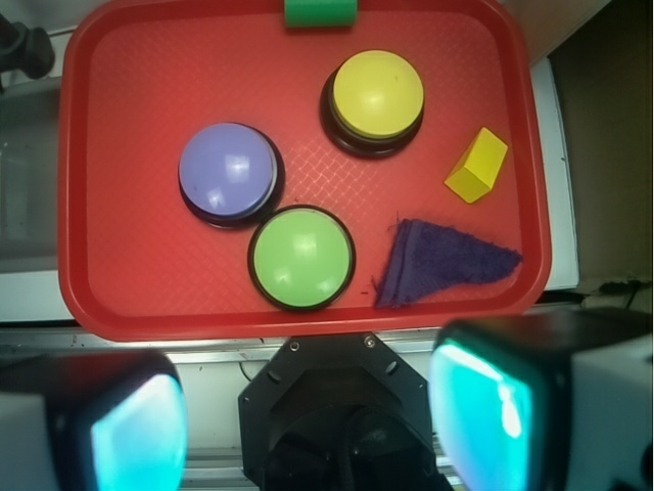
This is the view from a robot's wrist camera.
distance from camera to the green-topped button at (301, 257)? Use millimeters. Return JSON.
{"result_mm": 246}
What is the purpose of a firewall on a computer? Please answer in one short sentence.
A firewall monitors network traffic and blocks unauthorised connections.
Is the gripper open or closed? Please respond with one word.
Open
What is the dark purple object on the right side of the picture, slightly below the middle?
It is a folded piece of purple cloth.
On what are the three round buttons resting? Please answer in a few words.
On the red tray
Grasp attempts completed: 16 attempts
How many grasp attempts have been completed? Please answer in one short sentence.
A total of 16 grasp attempts have been completed.
